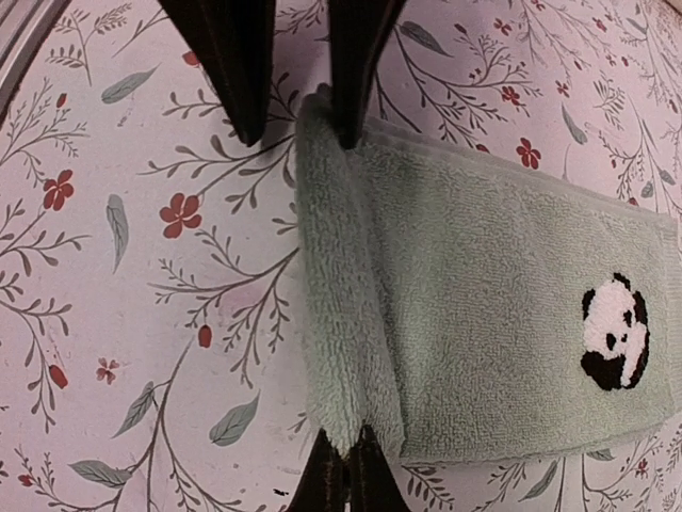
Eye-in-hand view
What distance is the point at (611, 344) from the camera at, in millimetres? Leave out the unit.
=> 152
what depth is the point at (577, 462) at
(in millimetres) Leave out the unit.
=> 145
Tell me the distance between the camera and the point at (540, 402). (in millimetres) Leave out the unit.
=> 140
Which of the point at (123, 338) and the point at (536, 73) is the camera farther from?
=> point at (536, 73)
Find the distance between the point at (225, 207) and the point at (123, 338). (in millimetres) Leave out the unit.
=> 66
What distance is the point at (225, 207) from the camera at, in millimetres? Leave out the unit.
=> 137
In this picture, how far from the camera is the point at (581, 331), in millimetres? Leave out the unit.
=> 150
